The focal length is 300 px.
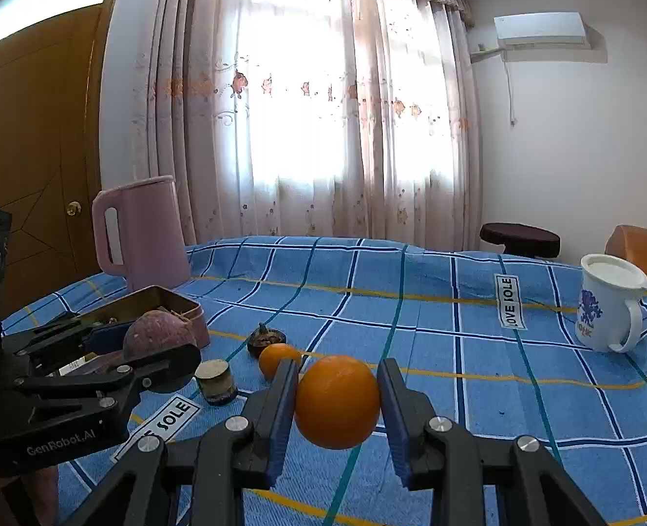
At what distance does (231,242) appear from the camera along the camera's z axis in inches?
23.48

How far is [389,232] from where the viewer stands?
5.676ft

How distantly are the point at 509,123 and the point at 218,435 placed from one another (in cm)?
272.8

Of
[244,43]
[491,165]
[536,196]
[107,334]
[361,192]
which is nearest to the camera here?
[107,334]

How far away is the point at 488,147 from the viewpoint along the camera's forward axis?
214.1 centimetres

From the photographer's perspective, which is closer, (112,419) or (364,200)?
(112,419)

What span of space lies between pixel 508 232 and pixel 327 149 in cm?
132.2

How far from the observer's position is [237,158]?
1158mm

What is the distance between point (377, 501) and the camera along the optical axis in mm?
134

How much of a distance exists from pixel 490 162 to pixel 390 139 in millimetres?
1183

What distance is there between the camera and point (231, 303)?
43.5cm

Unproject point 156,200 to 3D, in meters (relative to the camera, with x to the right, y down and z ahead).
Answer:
(-0.308, -0.121, 0.482)

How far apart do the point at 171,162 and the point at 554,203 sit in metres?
2.50

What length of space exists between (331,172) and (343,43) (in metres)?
0.73

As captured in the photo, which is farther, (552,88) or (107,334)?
(552,88)

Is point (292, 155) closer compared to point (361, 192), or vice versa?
point (292, 155)

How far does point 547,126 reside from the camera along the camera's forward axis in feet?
5.50

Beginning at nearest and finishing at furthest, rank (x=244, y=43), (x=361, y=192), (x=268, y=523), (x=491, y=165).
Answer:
(x=268, y=523) < (x=244, y=43) < (x=361, y=192) < (x=491, y=165)

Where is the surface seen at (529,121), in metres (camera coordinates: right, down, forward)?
(1.632, -1.198, 1.795)

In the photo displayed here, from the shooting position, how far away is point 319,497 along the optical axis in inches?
5.53

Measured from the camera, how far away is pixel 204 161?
1076 millimetres

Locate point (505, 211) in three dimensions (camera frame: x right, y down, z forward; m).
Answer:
(1.514, -0.464, 2.144)

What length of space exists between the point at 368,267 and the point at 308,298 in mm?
102
